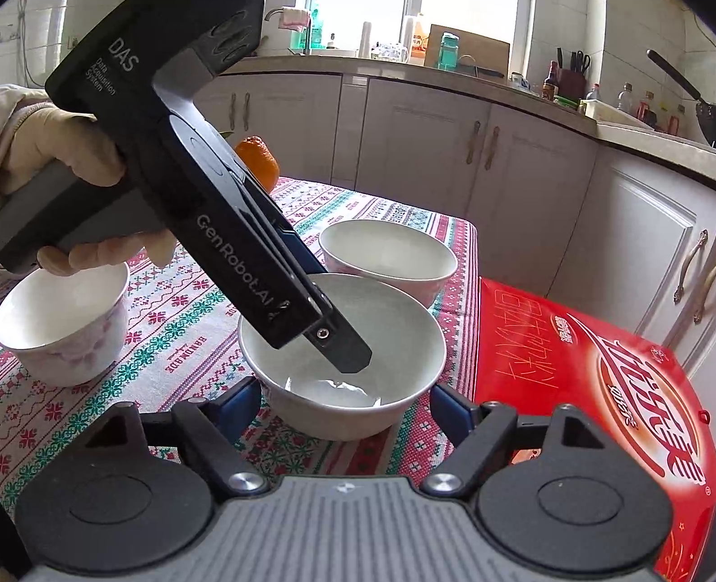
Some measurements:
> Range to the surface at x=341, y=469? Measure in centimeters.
About 15.7 cm.
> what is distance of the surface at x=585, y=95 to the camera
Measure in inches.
About 38.1 in.
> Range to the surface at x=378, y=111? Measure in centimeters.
About 95.7 cm.
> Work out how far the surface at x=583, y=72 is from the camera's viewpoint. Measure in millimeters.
About 943 mm.
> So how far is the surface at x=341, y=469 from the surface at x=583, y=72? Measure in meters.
About 1.600 m.
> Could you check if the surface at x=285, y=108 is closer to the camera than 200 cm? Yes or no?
Yes.
